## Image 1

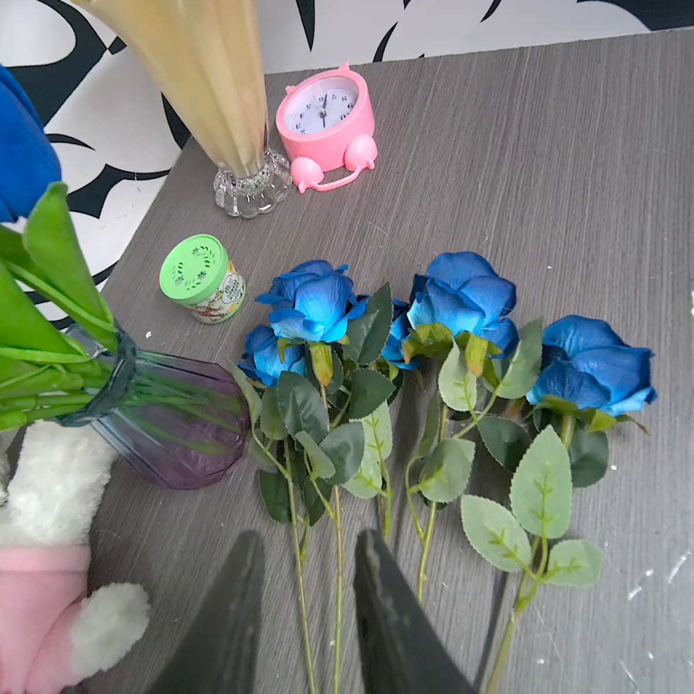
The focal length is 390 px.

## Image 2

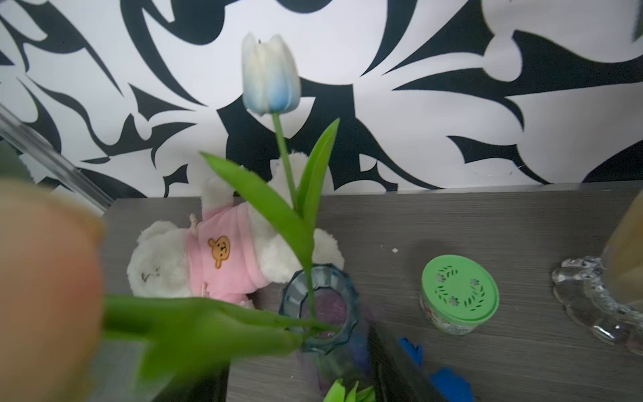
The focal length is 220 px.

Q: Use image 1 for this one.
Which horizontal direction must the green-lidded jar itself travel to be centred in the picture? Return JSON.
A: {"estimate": "right"}
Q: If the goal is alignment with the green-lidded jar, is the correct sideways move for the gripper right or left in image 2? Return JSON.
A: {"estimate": "right"}
